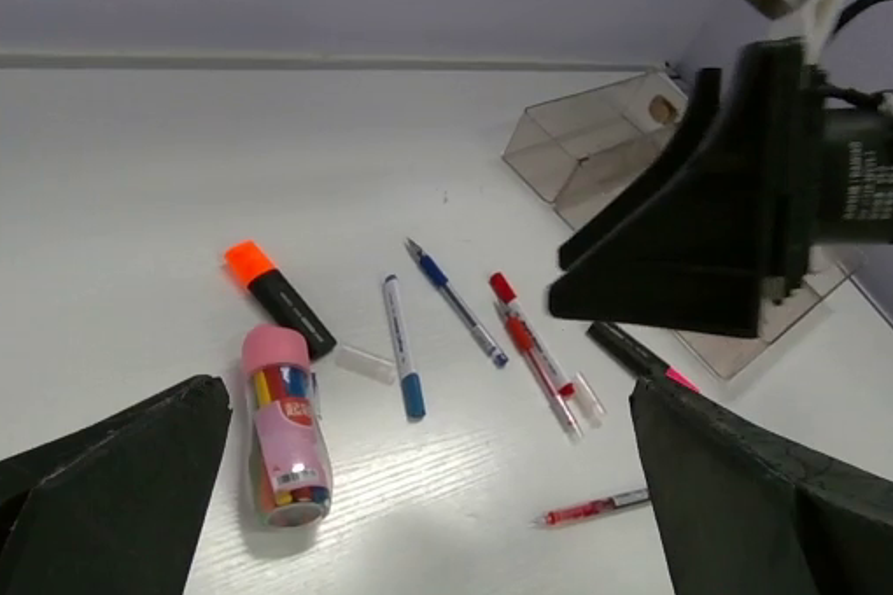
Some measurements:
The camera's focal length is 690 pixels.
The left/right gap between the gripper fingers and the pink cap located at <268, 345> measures 10.9 cm left.
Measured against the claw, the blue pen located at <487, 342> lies right.
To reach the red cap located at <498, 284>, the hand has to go right.
